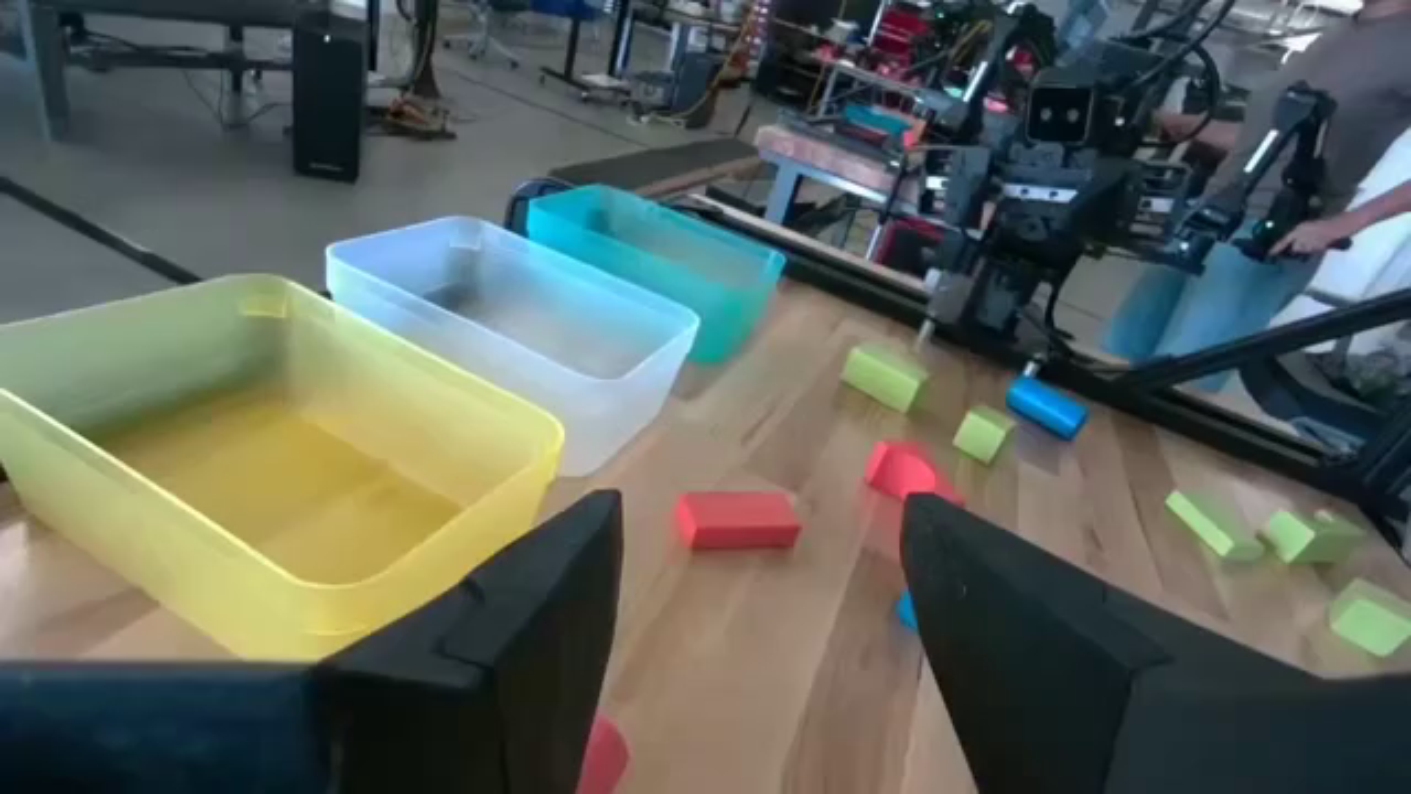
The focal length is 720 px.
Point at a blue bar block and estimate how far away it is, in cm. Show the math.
Position in the image: (1030, 398)
Edge pixels: (1010, 387), (1082, 426)
Size in the image = sqrt((1082 - 1010)^2 + (426 - 387)^2) = 82 px
Physical size ≈ 6.3 cm
Distance from the camera = focal length * physical size / size in the image = 720 * 6.3 / 82 = 55.3 cm
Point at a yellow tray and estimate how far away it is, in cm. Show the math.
Position in the image: (287, 470)
Edge pixels: (173, 609), (329, 302)
Size in the image = sqrt((329 - 173)^2 + (609 - 302)^2) = 344 px
Physical size ≈ 14.3 cm
Distance from the camera = focal length * physical size / size in the image = 720 * 14.3 / 344 = 29.9 cm
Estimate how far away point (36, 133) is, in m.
2.58
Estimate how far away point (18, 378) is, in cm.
26.6
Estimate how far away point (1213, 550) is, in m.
0.49
